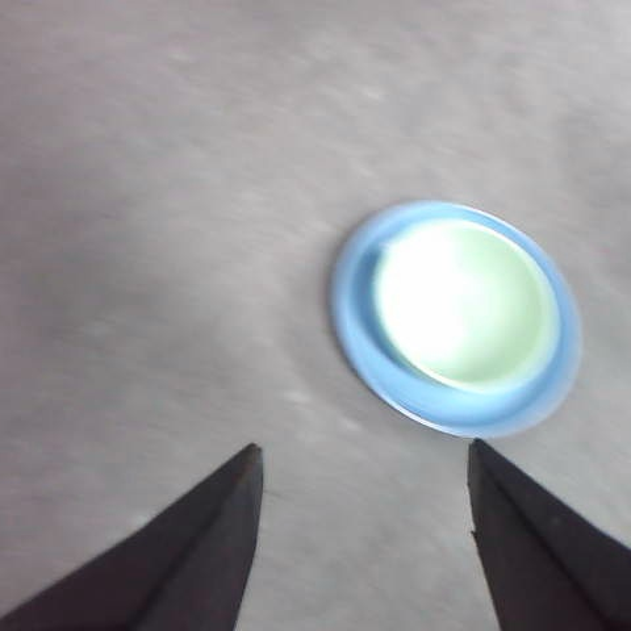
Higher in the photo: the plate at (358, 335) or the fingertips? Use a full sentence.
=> The plate at (358, 335) is higher in the photo.
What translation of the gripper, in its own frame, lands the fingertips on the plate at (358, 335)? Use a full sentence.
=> The fingertips will meet the plate at (358, 335) after a gripper-frame move of 0.008 m left, 0.102 m down and 0.314 m forward.
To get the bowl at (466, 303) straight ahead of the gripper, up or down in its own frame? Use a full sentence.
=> For pointing at the bowl at (466, 303), the required vertical shift in the gripper's frame is down.
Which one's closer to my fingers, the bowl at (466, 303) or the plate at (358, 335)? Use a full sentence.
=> Checking the bowl against the plate, the one nearer my gripper is the plate.
